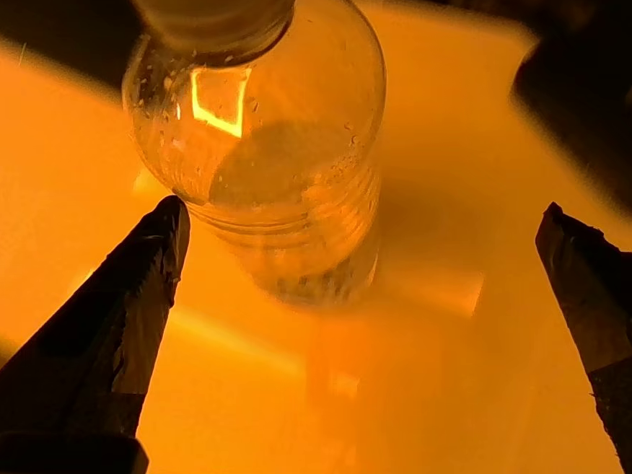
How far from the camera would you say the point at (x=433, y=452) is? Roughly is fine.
21 centimeters, roughly.
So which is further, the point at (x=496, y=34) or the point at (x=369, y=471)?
I think the point at (x=496, y=34).
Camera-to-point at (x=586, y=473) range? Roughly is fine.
Looks like 20 centimeters.
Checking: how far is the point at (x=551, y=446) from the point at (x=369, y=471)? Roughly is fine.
8 centimeters or so.
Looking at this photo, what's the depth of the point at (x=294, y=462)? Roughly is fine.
Roughly 22 centimeters.
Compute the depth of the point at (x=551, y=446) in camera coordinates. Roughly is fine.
Somewhere near 20 centimeters.
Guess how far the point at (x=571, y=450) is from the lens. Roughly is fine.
Depth: 20 centimeters.
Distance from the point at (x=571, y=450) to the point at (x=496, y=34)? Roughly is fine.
I get 22 centimeters.
